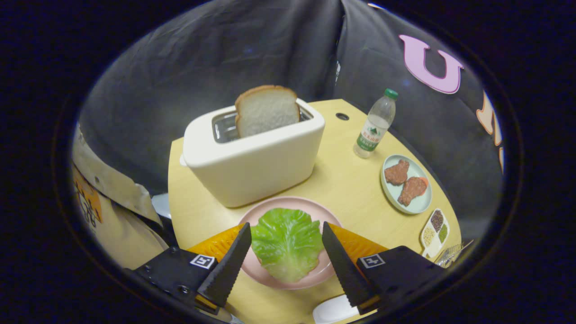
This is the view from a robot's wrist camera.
What's the spatial distance between the leafy greens at (x=286, y=240) and the cream toaster at (x=252, y=157) in mm? Just the number.
155

distance from camera to the cream toaster at (x=252, y=157) in mm? Just the number.
179

Give me the depth of the pink plate at (x=315, y=274). Answer in mm. Just the number.
192

Please verify whether the lens is less than 490 millimeters from the surface at (x=301, y=225). Write 1 for yes and 0 for no.
1

Can you tell how far the pale wooden table at (x=342, y=180) is from the camera in mm? Just the number.
342

Looking at this photo, what's the depth of the surface at (x=266, y=238) in mm? Just the number.
205

Looking at this photo, what's the depth of the leafy greens at (x=286, y=240) in mm? Just the number.
206

